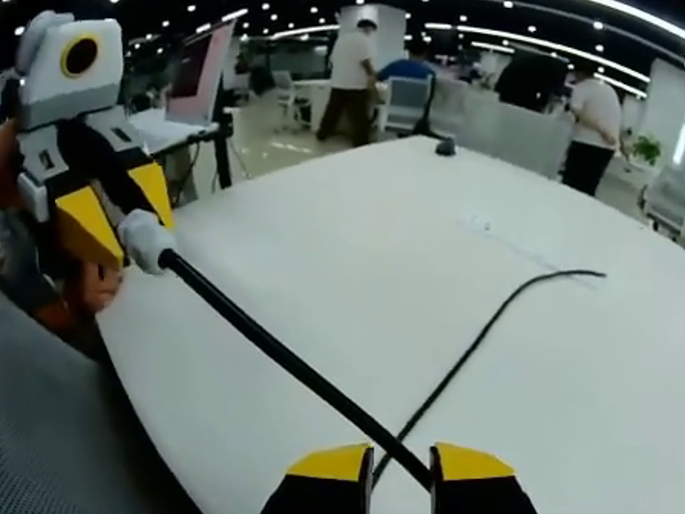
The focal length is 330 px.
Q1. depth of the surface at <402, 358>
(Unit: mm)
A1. 322 millimetres

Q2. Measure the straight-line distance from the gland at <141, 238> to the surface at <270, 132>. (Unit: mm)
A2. 4633 millimetres

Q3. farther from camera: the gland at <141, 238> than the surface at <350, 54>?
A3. no

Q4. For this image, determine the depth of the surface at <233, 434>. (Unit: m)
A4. 0.24 metres

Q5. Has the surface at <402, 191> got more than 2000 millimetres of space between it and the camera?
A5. no

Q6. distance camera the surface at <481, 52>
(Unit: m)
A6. 4.68 metres

